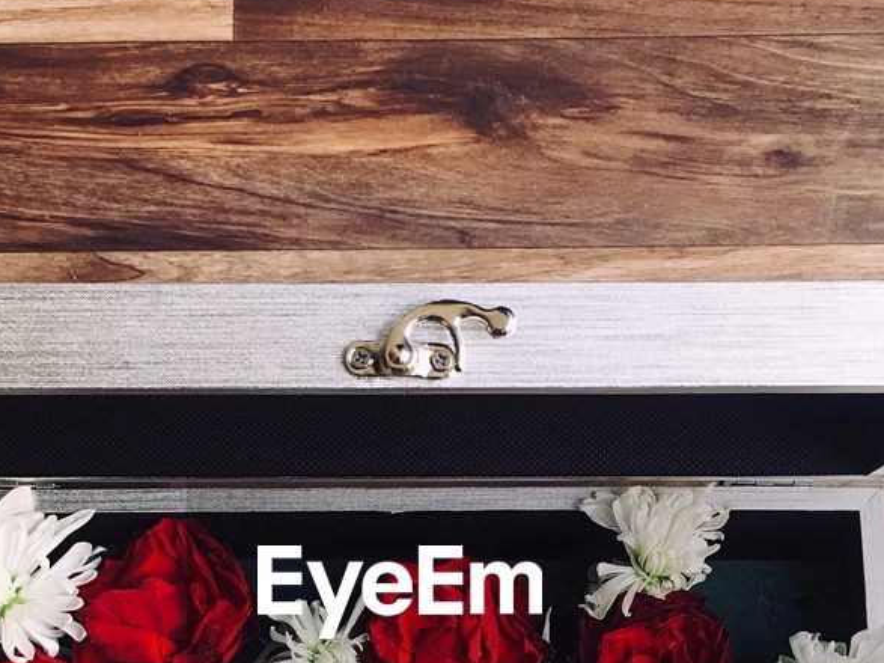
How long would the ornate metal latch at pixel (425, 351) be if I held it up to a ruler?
About 46mm
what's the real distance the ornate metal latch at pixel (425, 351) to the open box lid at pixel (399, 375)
About 10mm
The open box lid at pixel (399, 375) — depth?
About 475mm
